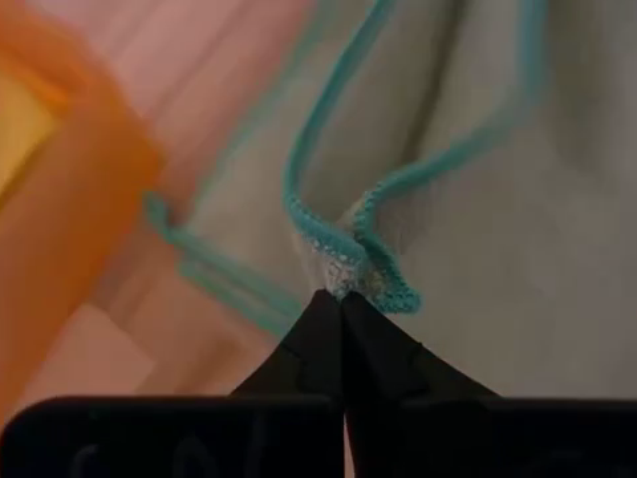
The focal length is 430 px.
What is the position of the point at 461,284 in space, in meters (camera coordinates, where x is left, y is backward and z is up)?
(-0.051, -0.154, -0.016)

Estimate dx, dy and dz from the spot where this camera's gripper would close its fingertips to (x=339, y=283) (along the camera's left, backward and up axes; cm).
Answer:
(0.0, -2.4, 0.6)

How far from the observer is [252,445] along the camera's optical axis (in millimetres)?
35

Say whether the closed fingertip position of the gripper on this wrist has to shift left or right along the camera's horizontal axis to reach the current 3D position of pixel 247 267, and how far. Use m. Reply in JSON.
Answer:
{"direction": "left", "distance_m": 0.033}

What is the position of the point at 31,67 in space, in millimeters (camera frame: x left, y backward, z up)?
(120, -174, 72)

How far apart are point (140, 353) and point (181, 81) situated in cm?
11.1

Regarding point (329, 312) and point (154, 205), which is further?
point (154, 205)

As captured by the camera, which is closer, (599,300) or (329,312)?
(329,312)

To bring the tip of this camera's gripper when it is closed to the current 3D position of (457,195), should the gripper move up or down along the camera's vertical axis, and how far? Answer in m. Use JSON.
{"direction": "up", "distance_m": 0.036}

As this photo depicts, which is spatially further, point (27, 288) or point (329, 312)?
point (27, 288)

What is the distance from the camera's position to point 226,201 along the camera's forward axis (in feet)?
0.547

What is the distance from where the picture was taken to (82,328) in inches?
6.53

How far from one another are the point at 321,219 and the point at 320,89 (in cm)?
5.3

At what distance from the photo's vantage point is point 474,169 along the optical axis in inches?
6.33

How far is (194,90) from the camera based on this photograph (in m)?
0.176

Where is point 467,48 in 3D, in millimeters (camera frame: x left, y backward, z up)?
(-59, -171, 75)

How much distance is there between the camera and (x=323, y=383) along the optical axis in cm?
6.2

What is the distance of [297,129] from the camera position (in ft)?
0.552

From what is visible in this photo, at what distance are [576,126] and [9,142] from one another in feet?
0.702

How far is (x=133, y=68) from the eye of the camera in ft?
0.586

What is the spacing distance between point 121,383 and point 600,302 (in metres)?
0.175

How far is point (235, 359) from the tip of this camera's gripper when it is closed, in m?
0.066

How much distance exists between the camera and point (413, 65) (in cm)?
17.2

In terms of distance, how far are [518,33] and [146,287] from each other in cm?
17.4
